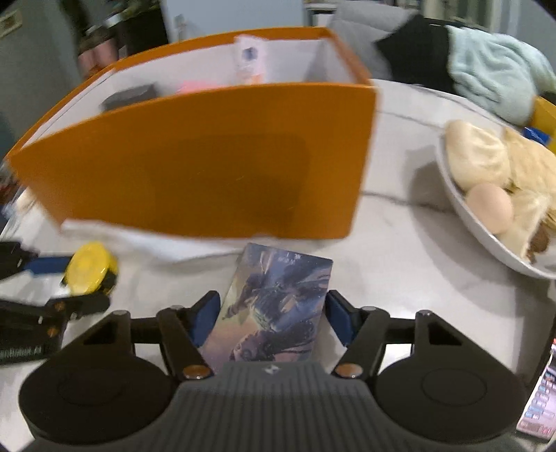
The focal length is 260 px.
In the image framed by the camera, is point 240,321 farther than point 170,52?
No

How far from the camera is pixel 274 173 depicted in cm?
14.2

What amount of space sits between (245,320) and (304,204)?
0.258 feet

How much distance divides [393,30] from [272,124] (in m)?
0.750

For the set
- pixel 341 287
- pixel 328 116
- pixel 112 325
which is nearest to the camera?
pixel 112 325

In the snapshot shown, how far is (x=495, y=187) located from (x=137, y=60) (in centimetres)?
41.4

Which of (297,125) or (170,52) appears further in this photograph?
(170,52)

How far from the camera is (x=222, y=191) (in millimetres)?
155

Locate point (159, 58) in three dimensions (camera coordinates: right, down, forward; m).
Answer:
(-0.146, -0.224, 0.255)

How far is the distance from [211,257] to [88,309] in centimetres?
10.4

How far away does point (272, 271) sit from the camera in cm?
13.8

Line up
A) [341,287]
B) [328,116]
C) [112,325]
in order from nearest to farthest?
[112,325], [328,116], [341,287]

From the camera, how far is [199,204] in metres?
0.164

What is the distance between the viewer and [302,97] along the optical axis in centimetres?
10.5

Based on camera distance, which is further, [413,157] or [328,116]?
[413,157]

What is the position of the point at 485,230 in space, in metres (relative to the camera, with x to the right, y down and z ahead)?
(0.142, -0.002, 0.132)

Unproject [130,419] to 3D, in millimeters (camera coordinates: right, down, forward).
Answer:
(-28, 37, 36)

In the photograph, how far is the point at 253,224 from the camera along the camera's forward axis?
179mm

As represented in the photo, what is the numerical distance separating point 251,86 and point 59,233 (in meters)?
0.275

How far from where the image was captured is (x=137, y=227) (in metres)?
0.188

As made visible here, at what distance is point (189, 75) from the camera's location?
0.278 metres

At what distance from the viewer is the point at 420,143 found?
26.3cm

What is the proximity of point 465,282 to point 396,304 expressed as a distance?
0.214 feet
